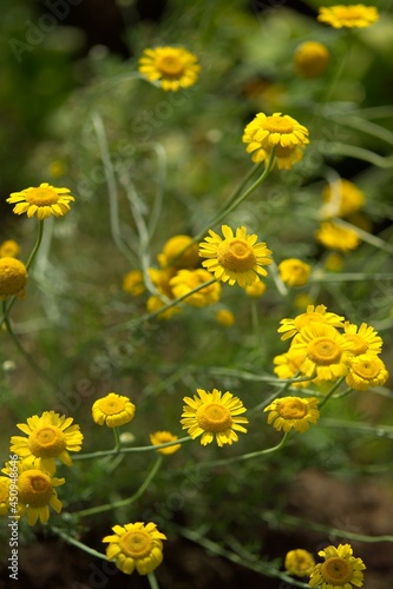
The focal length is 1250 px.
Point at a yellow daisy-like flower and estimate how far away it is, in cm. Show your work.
Pixel: (47, 441)
Opposite edges: (11, 447), (82, 435)
Size in pixels = √((82 - 11)² + (447 - 435)²) = 72 px
Actual size ≈ 3.1 cm
Distance = focal length × actual size / size in pixels = 1250 × 3.1 / 72 = 53.8 cm
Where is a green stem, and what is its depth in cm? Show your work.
Pixel: (123, 501)
Opposite edges: (78, 516), (162, 461)
Size in pixels = √((162 - 78)² + (516 - 461)²) = 100 px
Actual size ≈ 4.7 cm
Distance = focal length × actual size / size in pixels = 1250 × 4.7 / 100 = 58.8 cm
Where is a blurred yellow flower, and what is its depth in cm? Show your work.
Pixel: (41, 202)
Opposite edges: (7, 202), (73, 199)
Size in pixels = √((73 - 7)² + (202 - 199)²) = 66 px
Actual size ≈ 2.9 cm
Distance = focal length × actual size / size in pixels = 1250 × 2.9 / 66 = 54.9 cm
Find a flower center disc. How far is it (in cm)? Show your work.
Pixel: (236, 256)
Opposite edges: (217, 249), (254, 263)
Size in pixels = √((254 - 217)² + (263 - 249)²) = 40 px
Actual size ≈ 1.7 cm
Distance = focal length × actual size / size in pixels = 1250 × 1.7 / 40 = 53.1 cm
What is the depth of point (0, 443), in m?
0.74
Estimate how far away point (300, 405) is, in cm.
53.9
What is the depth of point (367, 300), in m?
0.78
